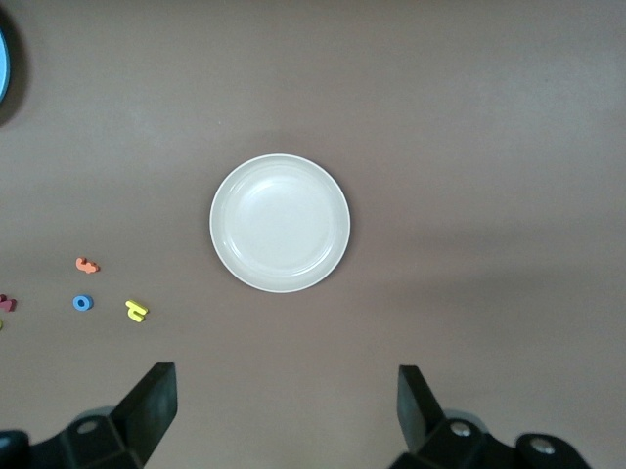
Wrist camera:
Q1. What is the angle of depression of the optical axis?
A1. ~80°

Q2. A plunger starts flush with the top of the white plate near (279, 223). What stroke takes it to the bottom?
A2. ~0.020 metres

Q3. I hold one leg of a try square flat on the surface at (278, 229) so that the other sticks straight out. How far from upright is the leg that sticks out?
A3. ~1°

